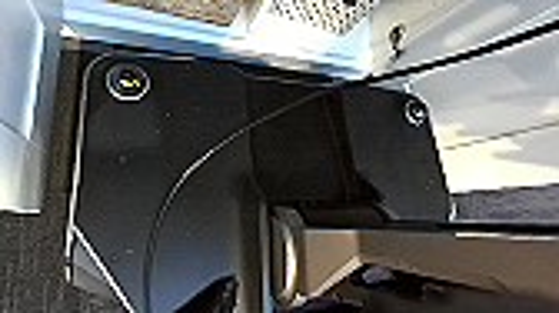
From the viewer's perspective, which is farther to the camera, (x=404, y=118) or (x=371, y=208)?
(x=404, y=118)

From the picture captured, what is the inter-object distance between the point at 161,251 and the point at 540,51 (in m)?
0.716

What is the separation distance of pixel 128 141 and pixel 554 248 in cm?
42.1

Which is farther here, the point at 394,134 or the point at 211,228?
the point at 394,134

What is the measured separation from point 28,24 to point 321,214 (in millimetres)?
486

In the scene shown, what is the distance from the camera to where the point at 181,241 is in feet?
1.260

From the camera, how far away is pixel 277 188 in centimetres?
48.5

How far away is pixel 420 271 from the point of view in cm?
21.3

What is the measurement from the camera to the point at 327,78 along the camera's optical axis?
875 millimetres

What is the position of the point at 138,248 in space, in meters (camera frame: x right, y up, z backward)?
(-0.168, -0.102, -0.363)

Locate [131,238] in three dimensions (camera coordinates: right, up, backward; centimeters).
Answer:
(-17.6, -9.0, -36.3)

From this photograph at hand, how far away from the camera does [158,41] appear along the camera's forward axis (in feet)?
2.202

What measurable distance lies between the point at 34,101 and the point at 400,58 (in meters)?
0.812

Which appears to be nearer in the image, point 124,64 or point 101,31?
point 124,64

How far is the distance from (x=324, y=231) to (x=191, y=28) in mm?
582

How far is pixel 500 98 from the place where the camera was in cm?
60.6

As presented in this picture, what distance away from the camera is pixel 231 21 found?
68.4cm

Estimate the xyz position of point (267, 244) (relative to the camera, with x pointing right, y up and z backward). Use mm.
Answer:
(-10, -104, -386)

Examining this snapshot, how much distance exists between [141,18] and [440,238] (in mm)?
689

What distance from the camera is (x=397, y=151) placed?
1.923 feet

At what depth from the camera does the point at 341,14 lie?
0.767 meters
